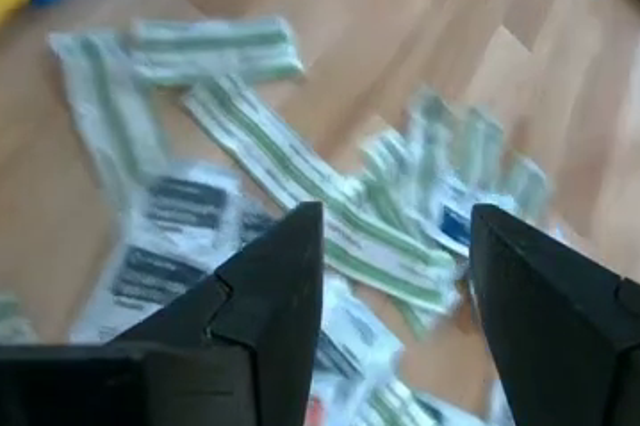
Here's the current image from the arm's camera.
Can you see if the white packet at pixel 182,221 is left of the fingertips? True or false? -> true
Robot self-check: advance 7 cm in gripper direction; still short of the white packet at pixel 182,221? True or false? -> true
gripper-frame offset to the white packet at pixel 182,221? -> left 8.1 cm, down 6.5 cm and forward 12.5 cm
